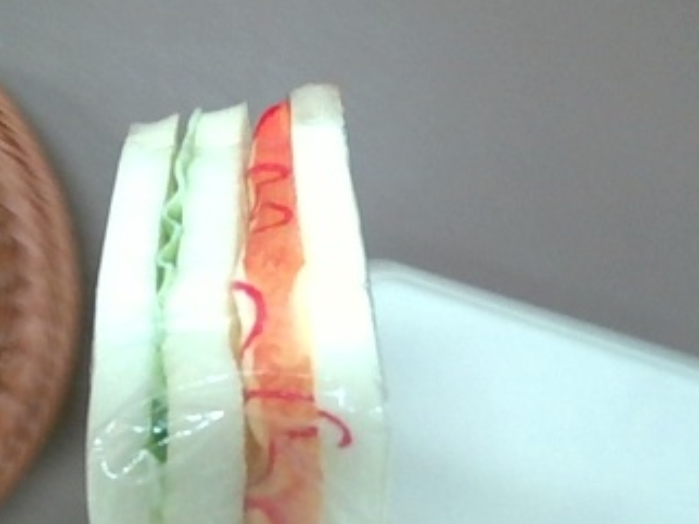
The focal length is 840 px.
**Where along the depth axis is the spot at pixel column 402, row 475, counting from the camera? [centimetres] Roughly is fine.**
Depth: 47cm.

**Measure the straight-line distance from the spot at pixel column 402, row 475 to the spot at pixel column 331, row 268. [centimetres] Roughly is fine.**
That's roughly 35cm.

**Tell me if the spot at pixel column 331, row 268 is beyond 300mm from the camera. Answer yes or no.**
no

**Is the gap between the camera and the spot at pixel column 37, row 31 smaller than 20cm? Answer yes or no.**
no

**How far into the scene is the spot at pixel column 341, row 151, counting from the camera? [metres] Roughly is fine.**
The depth is 0.17m.

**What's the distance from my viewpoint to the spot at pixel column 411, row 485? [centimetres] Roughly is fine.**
Its depth is about 47cm.

